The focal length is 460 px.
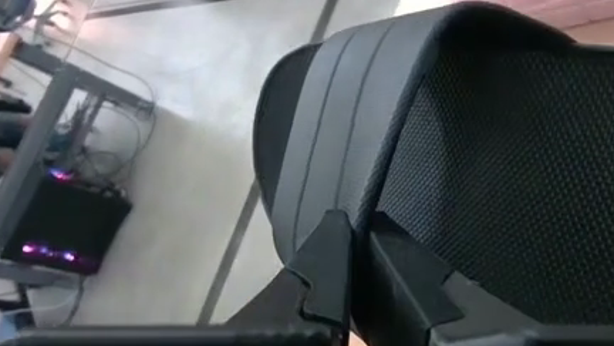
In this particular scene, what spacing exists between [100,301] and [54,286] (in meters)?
0.494

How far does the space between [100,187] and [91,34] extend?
2.194 meters

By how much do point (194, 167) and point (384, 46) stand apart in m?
2.286

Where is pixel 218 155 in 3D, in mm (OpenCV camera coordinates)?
(-422, -83, 2217)

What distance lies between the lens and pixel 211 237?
2.052 meters

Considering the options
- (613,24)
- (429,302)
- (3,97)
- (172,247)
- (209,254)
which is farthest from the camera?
(3,97)

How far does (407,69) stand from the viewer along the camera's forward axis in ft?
0.326

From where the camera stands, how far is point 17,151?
243.1 cm

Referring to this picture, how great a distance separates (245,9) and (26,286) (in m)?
2.136

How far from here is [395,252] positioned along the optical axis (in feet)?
0.267

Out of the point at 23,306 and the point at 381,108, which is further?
the point at 23,306

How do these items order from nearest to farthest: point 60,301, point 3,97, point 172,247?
point 172,247 → point 3,97 → point 60,301

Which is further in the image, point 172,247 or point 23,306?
point 23,306

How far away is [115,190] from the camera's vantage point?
2641 mm

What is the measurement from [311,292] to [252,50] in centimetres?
234.6

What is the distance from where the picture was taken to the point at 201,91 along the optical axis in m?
2.523

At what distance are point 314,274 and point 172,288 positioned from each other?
220.3cm

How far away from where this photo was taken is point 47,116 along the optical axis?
8.216 ft

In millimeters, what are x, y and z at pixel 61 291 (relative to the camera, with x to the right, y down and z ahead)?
(-1464, 703, 2811)

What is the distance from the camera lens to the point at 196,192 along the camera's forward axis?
224.1cm

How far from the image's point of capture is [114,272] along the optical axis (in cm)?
252.5

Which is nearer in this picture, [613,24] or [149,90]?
[613,24]

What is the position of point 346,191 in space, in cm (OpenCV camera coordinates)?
(0.9, 0.4, 10.6)
